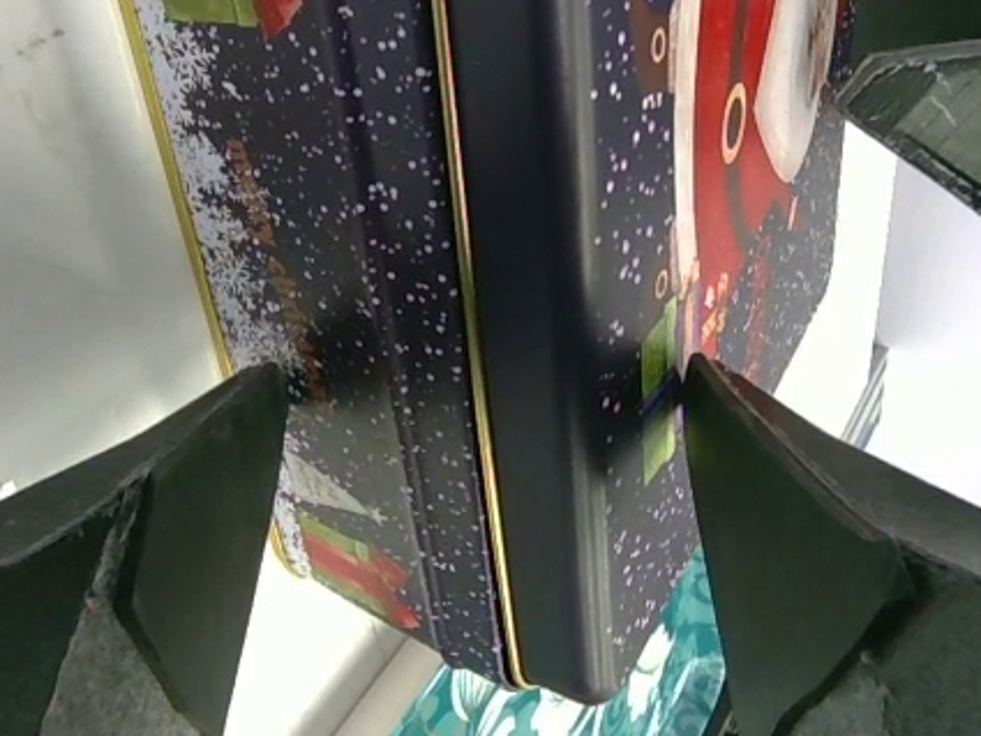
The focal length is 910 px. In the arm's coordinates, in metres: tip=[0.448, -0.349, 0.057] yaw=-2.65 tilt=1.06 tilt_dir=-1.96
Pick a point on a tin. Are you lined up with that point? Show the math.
Tin: at (707, 61)
Spot straight below the gripper: (478, 383)
Gap right in the image ≈ 0.018 m
Gap up in the image ≈ 0.052 m
Image right, in the arm's axes = (cos(yaw), sin(yaw)) = (cos(-2.65), sin(-2.65)) = (-0.882, -0.472)
Image up, in the arm's axes = (-sin(yaw), cos(yaw)) = (0.472, -0.882)
Move = gap right × image right + gap up × image up = 0.018 × (-0.882, -0.472) + 0.052 × (0.472, -0.882) = (0.009, -0.054) m
New position = tip + move = (0.448, -0.349) + (0.009, -0.054) = (0.457, -0.403) m
Length of the move = √(0.009² + (-0.054)²) = 0.055 m
Lined up (within 0.02 m)? 0.055 ≥ 0.02, so no
